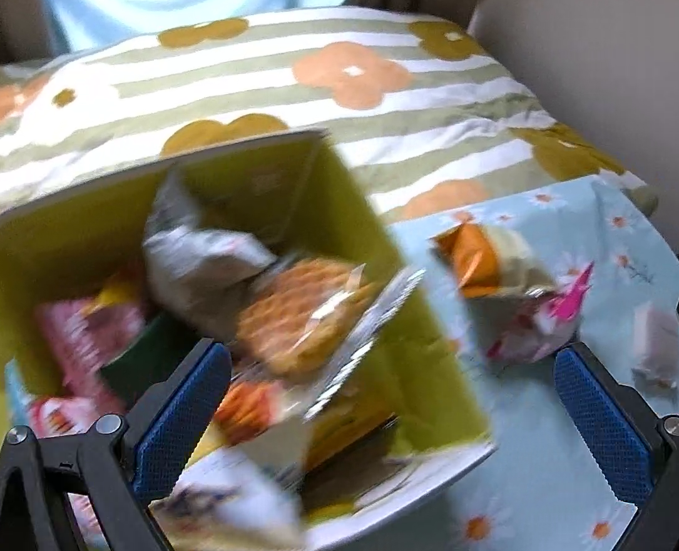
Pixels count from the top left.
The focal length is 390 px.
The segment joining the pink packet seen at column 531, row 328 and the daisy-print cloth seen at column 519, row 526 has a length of 18.0 cm.
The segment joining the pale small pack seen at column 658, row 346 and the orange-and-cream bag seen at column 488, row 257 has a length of 24.3 cm.
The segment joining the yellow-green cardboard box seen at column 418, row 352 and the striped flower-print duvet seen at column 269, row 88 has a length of 74.3 cm.
